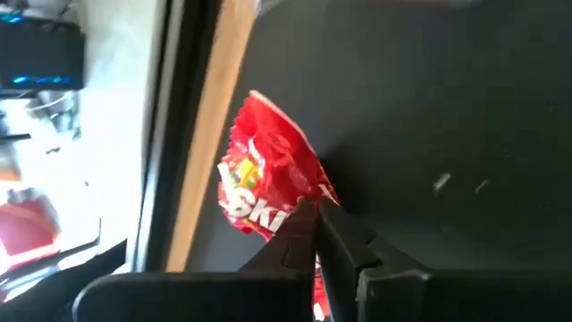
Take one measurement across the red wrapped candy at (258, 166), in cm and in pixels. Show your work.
Physical size ~ 4.0 cm
Edges: (219, 188), (307, 139)
Size in pixels = sqrt((307 - 219)**2 + (188 - 139)**2) = 101 px
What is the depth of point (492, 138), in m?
0.081
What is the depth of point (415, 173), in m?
0.096
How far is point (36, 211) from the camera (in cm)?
275.8
